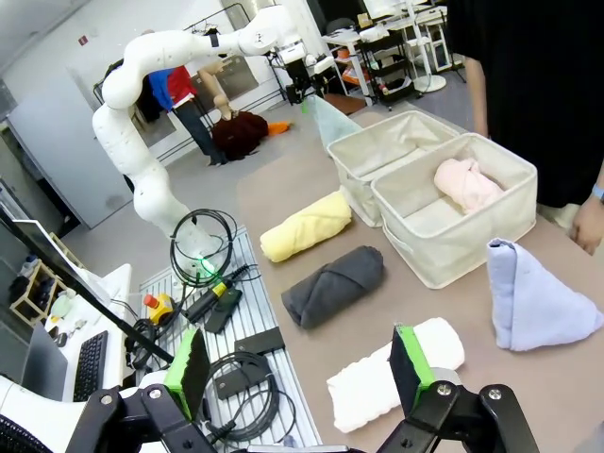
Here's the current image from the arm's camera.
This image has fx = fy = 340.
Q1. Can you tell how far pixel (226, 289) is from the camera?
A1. About 102.4cm.

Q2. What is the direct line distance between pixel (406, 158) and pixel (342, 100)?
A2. Just about 288.1cm.

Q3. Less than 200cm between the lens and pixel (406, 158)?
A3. Yes

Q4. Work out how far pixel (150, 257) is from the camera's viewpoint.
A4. Close to 289.5cm.

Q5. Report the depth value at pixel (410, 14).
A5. Pixel (410, 14) sits about 279.3cm away.

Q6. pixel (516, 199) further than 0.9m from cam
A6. No

